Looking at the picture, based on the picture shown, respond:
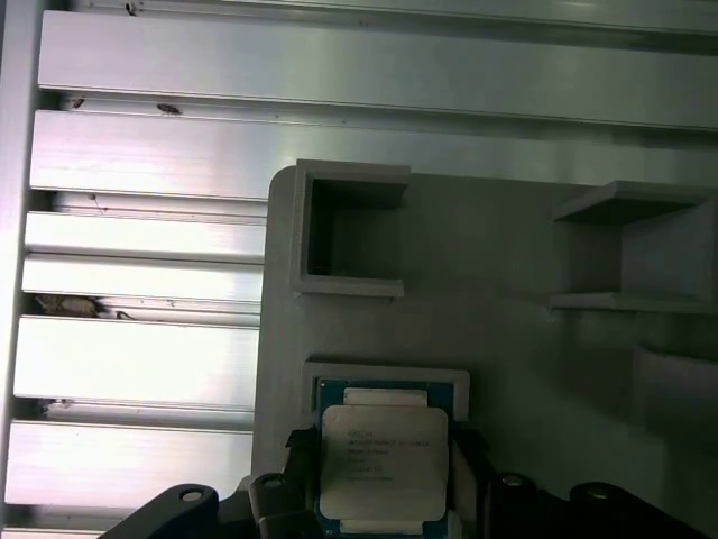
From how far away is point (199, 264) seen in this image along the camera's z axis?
17.1 centimetres

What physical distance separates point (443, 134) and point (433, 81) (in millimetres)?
22

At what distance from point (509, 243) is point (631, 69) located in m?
0.089

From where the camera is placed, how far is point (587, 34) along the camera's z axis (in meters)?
0.178

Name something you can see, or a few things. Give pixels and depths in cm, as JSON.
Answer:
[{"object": "cpu", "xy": [384, 455], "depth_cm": 14.3}]

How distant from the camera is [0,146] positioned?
0.171 m

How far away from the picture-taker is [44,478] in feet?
0.546

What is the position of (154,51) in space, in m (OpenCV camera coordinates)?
(-0.081, -0.088, 0.173)

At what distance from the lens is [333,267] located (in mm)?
165

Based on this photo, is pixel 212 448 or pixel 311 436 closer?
pixel 311 436

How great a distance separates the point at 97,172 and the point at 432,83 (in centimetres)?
13.6

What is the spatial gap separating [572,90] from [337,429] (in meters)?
0.158

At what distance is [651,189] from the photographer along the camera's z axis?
132 mm

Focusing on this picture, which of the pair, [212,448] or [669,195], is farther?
[212,448]

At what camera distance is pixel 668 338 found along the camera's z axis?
0.167m

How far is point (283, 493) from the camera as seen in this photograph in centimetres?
10.2

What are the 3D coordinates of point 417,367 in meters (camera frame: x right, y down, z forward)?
(0.022, 0.034, 0.164)
